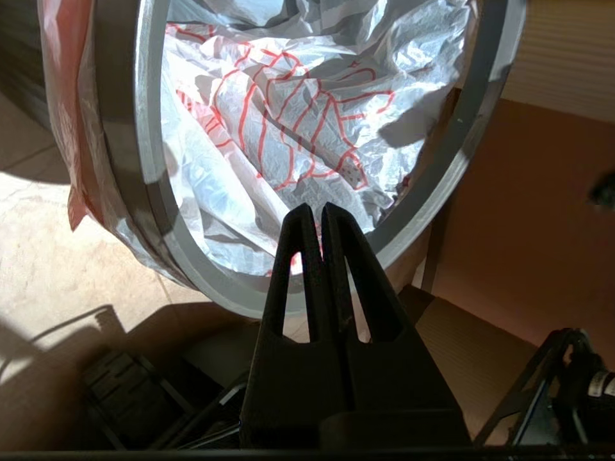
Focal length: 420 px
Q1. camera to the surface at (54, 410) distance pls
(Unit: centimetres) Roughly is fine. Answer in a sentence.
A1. From where the picture was taken, the surface at (54, 410) is about 50 centimetres away.

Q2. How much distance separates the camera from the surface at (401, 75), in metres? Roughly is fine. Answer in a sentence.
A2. From where the picture was taken, the surface at (401, 75) is about 0.28 metres away.

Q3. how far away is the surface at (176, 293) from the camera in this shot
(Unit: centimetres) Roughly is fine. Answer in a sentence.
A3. The camera sees the surface at (176, 293) at a depth of 60 centimetres.

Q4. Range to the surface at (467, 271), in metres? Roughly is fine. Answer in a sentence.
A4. The surface at (467, 271) lies at roughly 1.27 metres from the camera.

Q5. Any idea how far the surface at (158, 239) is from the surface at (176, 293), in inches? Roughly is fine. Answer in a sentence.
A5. The estimated distance from the surface at (176, 293) to the surface at (158, 239) is 19 inches.

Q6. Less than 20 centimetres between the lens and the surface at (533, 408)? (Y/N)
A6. N

